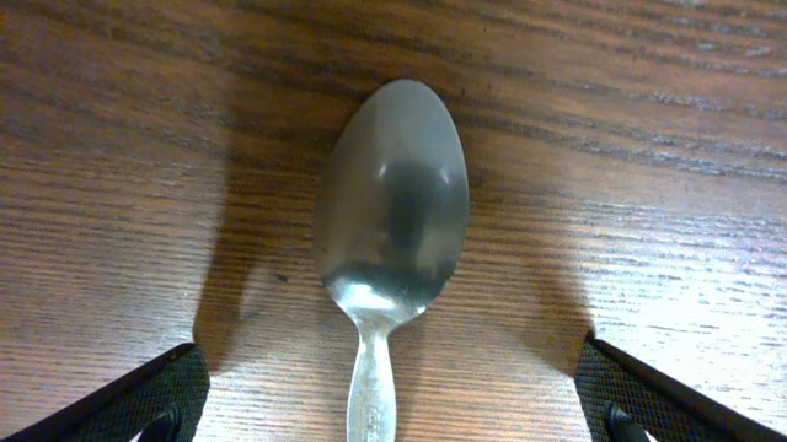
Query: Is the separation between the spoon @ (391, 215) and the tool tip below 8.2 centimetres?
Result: yes
